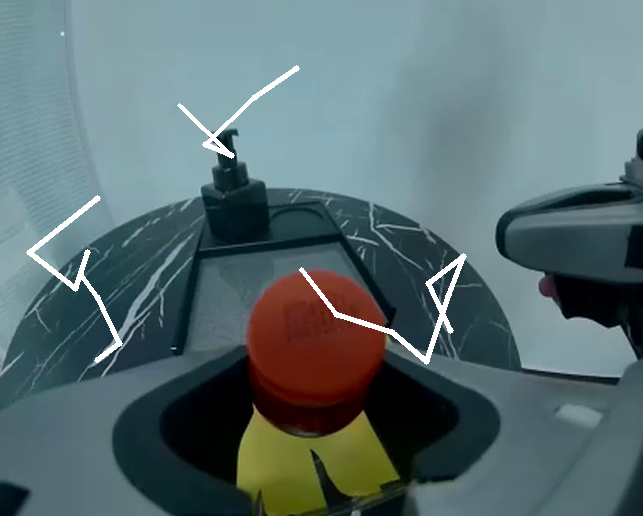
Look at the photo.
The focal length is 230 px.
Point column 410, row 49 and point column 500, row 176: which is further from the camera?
point column 500, row 176
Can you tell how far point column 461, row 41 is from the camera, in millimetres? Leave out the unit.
372
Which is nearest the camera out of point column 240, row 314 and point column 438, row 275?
point column 240, row 314
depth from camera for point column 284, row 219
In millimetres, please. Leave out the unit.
355
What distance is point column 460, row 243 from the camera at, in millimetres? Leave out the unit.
669
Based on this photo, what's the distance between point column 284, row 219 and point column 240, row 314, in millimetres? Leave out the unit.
174
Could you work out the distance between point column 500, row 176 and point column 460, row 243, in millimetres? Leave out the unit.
230
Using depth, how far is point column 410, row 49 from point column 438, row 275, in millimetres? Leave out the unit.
528
